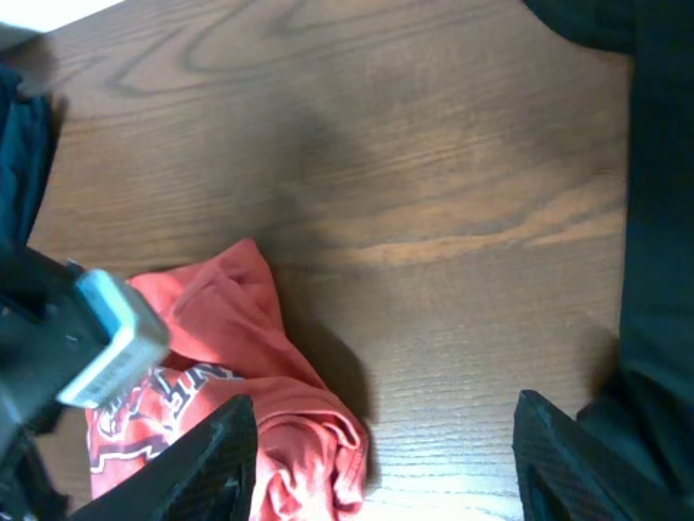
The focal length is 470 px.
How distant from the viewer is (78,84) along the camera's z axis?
0.536m

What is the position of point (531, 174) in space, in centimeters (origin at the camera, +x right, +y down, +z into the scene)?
(13.2, -6.1, 32.5)

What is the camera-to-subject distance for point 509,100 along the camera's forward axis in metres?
0.341

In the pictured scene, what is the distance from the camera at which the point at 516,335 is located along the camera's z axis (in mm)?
310

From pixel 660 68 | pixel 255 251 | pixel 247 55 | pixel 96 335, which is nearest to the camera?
pixel 96 335

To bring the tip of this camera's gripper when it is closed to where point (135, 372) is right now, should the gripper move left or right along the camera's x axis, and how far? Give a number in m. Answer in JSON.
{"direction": "left", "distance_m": 0.092}

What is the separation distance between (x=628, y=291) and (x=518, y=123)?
0.462ft

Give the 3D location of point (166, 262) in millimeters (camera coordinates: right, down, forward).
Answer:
(-163, 2, 440)

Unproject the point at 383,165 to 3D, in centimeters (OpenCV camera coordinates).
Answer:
(3.0, -7.5, 37.2)

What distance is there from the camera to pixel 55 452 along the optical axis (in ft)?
1.477

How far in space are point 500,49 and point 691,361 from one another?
254 millimetres

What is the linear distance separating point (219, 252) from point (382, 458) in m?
0.219

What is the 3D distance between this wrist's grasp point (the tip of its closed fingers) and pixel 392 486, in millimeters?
262

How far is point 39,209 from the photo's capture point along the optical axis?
0.522 meters

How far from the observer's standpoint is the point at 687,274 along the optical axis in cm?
27.2

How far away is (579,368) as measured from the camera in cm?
29.1

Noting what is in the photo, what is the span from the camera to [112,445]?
33.0 centimetres

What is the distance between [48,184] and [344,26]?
359 millimetres

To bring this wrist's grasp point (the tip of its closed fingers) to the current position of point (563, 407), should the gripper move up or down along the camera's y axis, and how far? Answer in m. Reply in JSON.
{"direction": "down", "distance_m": 0.060}

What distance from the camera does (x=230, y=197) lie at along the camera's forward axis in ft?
1.397

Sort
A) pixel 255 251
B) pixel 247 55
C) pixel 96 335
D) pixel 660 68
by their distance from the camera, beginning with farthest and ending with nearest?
pixel 247 55 > pixel 255 251 > pixel 660 68 > pixel 96 335

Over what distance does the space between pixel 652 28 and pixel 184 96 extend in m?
0.404

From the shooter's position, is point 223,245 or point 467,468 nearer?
point 467,468

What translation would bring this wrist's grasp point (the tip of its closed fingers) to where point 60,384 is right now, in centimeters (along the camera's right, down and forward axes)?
(-11.2, 1.1, 8.4)

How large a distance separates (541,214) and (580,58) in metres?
0.120

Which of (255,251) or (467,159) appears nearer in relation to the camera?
(467,159)

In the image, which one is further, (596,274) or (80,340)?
(596,274)
